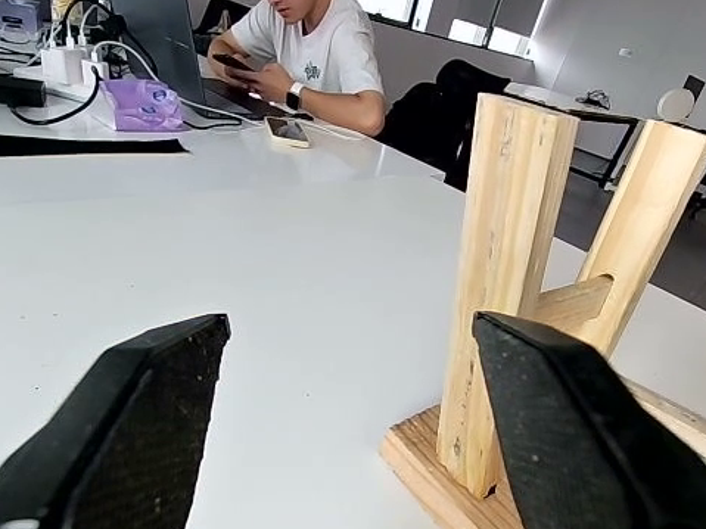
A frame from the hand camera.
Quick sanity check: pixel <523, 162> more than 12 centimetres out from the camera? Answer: Yes
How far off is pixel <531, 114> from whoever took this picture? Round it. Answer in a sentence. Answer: That's 16 centimetres.
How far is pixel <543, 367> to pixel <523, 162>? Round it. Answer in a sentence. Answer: I'd say 12 centimetres.
